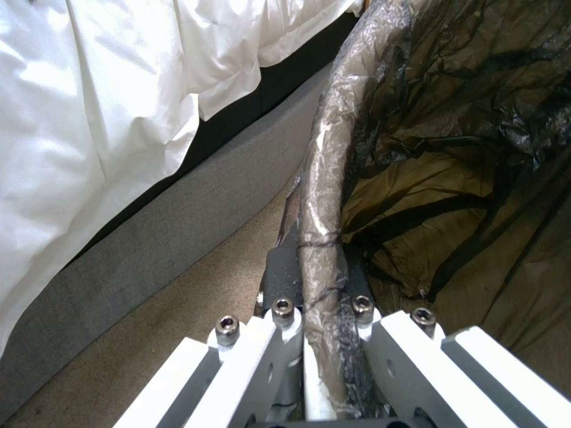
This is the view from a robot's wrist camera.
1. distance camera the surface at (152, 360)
21 in
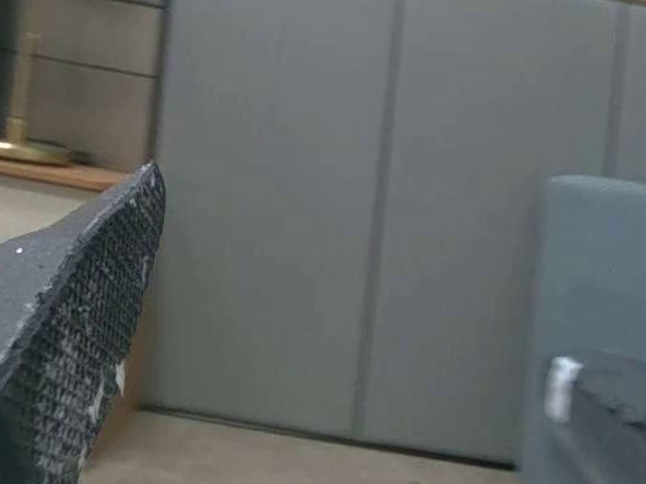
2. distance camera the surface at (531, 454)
48 in
